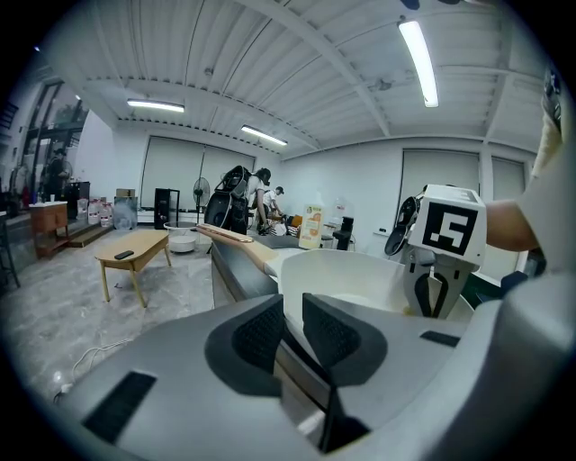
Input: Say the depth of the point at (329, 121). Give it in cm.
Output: 241
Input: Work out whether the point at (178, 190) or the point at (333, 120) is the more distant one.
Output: point at (178, 190)
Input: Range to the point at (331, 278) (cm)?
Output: 30
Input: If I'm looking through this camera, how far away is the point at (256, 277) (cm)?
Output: 33
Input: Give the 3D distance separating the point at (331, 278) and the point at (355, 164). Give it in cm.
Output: 346
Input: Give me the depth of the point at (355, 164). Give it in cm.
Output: 293
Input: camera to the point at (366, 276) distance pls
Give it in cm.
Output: 29
